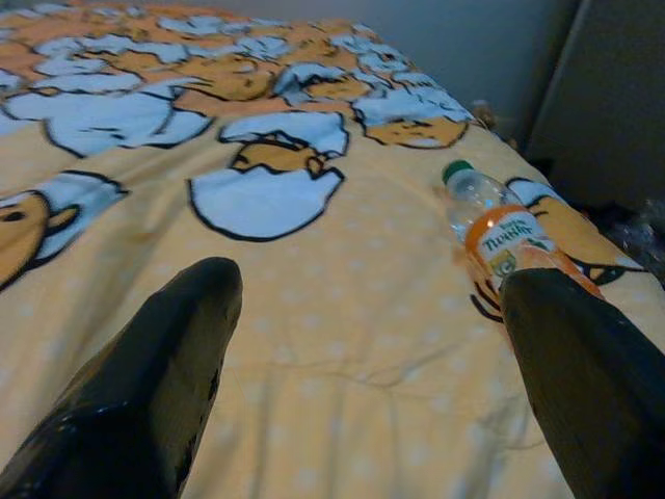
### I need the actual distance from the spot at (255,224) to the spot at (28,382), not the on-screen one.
17.9 cm

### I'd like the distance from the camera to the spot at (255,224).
34.0 cm

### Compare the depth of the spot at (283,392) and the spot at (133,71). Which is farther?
the spot at (133,71)

